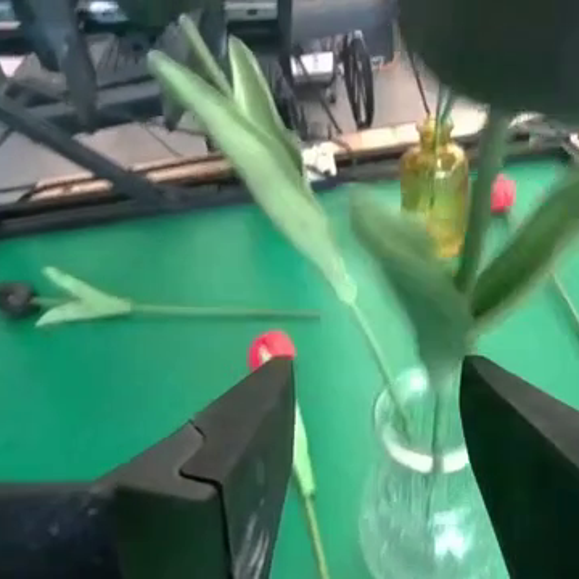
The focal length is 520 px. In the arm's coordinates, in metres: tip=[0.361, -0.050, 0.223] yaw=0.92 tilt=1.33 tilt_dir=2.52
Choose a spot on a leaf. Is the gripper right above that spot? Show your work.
Leaf: at (253, 150)
Going straight down, the gripper lands: below the image
Offset right in the image ≈ -0.030 m
Offset up in the image ≈ 0.069 m
Image right, in the arm's axes = (cos(yaw), sin(yaw)) = (cos(0.92), sin(0.92)) = (0.606, 0.796)
Image up, in the arm's axes = (-sin(yaw), cos(yaw)) = (-0.796, 0.606)
Move = offset right * image right + offset up * image up = -0.030 * (0.606, 0.796) + 0.069 * (-0.796, 0.606) = (-0.073, 0.018) m
Goal = tip + move = (0.361, -0.050) + (-0.073, 0.018) = (0.288, -0.032) m
Distance to move = sqrt((-0.073)^2 + 0.018^2) = 0.075 m
Lined up (within 0.02 m)? 0.075 >= 0.02, so no
